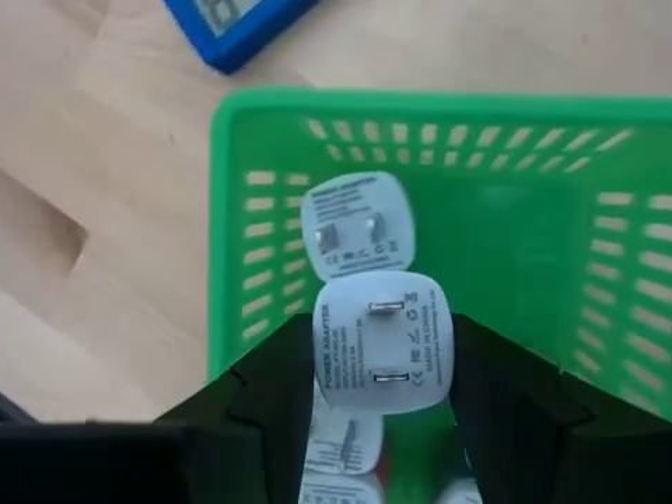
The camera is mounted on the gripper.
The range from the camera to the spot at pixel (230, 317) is 0.11 m.
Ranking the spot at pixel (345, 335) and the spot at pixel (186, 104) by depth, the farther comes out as the spot at pixel (186, 104).
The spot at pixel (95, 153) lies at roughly 0.17 m from the camera.
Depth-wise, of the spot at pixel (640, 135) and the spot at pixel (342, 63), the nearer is the spot at pixel (640, 135).
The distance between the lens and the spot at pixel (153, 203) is 0.17 m.
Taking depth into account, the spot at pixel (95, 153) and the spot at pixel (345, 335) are 0.14 m apart.
